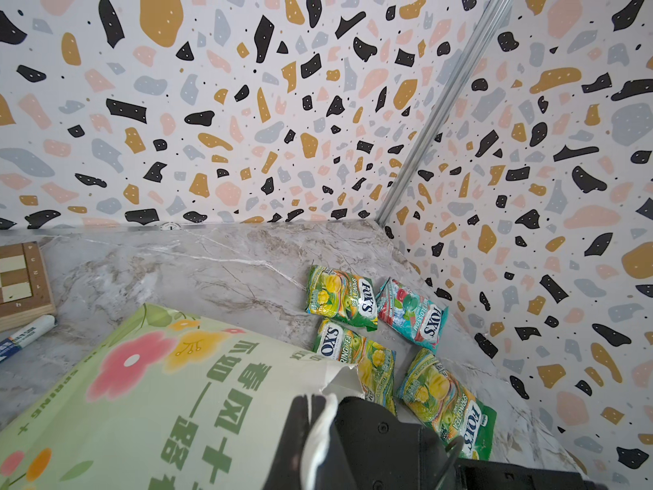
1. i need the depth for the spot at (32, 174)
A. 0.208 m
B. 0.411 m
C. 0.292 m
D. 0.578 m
B
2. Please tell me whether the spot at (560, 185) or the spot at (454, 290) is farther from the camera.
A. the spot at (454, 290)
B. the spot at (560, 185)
A
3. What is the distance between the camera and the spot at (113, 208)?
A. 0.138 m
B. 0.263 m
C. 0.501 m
C
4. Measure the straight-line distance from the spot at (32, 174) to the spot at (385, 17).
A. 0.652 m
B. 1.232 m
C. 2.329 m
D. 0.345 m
A
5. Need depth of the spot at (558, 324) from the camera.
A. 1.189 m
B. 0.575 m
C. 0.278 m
B
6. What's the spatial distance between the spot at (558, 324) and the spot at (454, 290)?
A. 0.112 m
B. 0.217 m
B
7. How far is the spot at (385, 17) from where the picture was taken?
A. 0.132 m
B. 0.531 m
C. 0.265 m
B
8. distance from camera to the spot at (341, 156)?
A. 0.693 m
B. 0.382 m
A
